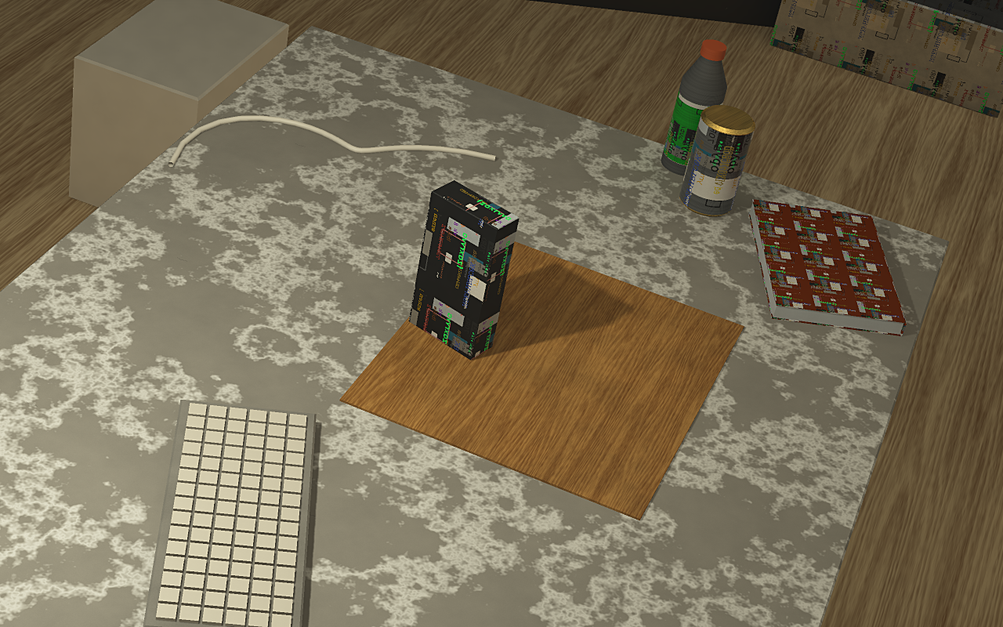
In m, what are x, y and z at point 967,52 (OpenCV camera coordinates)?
(1.069, -0.599, 4.190)

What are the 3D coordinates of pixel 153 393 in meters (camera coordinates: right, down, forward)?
(-0.336, 0.078, 1.762)

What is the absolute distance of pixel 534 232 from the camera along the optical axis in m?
2.113

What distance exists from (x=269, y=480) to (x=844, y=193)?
7.870 feet

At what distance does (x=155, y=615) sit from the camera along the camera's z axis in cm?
151.1

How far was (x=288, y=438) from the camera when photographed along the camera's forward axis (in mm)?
1719

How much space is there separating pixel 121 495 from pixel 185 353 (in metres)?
0.221

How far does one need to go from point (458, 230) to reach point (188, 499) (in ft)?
1.305

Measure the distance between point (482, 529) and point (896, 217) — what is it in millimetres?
2304

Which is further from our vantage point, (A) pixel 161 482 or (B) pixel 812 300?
(B) pixel 812 300

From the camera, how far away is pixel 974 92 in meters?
4.232

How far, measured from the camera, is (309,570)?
63.15 inches

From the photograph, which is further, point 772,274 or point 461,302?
point 772,274

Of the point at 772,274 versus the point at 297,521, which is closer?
the point at 297,521

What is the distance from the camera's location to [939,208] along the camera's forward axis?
385.9 cm

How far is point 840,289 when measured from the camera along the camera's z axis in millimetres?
2089

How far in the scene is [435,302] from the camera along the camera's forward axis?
1888 mm
